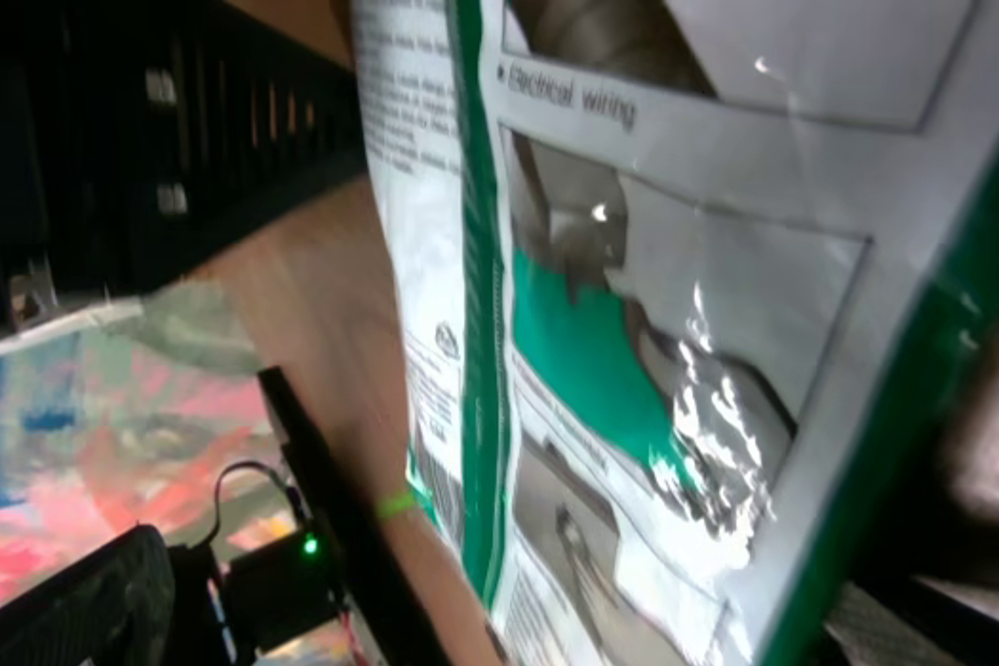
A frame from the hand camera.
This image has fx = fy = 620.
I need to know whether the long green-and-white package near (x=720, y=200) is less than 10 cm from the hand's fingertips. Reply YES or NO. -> YES
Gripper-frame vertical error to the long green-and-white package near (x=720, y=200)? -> up 5.4 cm
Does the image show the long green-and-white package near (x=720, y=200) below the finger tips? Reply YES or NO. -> NO
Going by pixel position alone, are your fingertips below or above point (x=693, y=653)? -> above
